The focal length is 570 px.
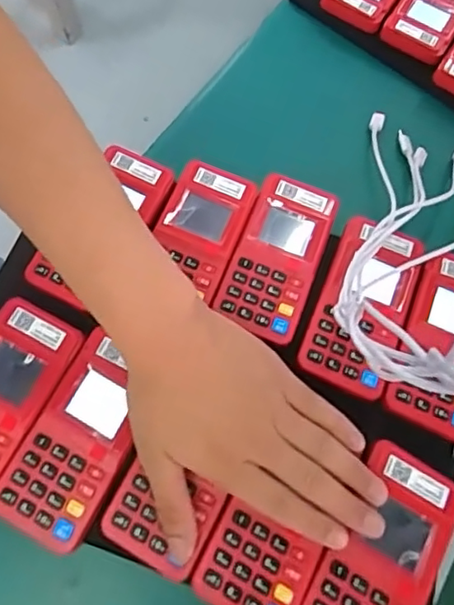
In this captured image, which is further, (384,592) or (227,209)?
(227,209)

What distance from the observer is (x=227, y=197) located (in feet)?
1.42

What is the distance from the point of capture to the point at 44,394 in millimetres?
401

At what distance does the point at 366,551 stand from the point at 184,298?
0.602 feet

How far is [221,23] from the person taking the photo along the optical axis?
1.72m

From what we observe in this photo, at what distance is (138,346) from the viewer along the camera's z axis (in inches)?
13.67

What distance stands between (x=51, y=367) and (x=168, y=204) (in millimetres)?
142

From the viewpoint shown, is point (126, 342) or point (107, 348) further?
point (107, 348)

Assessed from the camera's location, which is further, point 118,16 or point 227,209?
point 118,16

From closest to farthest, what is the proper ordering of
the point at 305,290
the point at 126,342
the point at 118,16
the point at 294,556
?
the point at 126,342 → the point at 294,556 → the point at 305,290 → the point at 118,16

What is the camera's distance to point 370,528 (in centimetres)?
37.4

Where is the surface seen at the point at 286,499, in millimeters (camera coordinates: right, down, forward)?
(37, 109, 377)

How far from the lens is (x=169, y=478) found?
36.8 centimetres

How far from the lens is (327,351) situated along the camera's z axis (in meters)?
0.41

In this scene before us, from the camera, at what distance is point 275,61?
23.52 inches

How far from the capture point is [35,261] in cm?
41.8

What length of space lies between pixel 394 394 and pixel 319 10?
0.35 m

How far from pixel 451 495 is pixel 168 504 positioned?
0.17 metres

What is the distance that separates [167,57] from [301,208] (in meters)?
1.63

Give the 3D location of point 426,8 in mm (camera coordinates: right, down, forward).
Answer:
(188, -273, 479)

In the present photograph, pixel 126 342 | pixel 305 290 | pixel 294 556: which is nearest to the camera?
pixel 126 342

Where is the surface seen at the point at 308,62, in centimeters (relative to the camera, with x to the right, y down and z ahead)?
(8.8, -25.8, 56.9)

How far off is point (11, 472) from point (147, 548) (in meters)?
0.09
